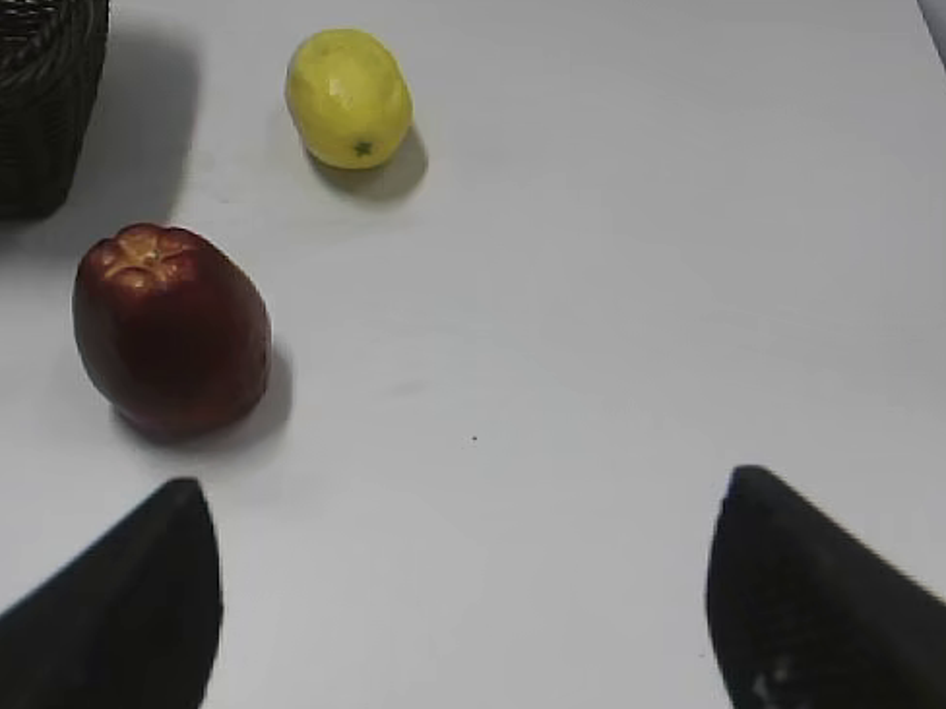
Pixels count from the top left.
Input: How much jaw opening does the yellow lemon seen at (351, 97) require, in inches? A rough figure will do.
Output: 2 in.
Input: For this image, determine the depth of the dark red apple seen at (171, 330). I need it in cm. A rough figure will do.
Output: 34 cm.
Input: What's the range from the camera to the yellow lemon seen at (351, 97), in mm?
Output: 438 mm.
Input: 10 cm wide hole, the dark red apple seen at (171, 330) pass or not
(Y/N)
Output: Y.
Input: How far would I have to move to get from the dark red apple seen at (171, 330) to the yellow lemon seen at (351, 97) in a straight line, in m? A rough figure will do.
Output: 0.16 m.
